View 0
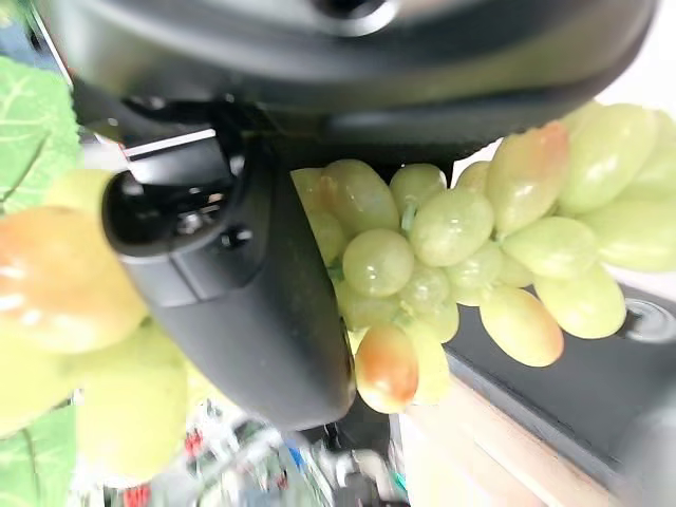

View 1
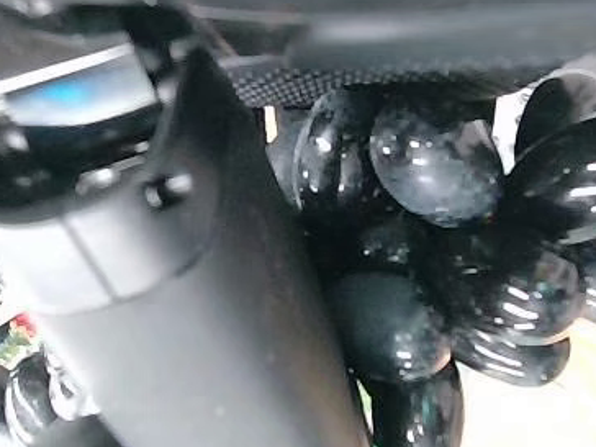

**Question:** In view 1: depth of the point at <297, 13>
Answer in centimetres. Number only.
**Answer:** 5.4

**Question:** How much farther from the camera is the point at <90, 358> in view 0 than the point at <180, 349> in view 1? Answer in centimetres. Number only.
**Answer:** 2.5

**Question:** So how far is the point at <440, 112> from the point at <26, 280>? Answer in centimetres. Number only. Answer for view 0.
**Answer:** 9.3

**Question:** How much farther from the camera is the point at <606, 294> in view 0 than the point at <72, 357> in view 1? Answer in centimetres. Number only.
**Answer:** 4.8

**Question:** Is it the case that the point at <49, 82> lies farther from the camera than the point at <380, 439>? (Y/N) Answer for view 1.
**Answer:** N

